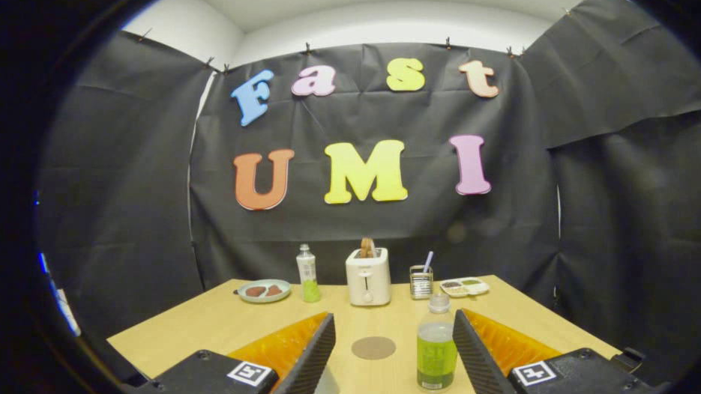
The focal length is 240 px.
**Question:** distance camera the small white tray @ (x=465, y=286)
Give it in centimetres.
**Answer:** Roughly 65.9cm.

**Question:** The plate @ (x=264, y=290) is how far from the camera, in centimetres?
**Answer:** Depth: 75.1cm.

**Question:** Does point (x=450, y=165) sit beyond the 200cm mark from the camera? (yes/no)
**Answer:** No.

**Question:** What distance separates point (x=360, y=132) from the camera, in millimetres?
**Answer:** The camera is 1035mm from point (x=360, y=132).

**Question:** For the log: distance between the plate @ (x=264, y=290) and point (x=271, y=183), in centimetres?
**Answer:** About 52.6cm apart.

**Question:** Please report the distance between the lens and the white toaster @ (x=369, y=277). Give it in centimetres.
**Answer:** The camera is 63.1cm from the white toaster @ (x=369, y=277).

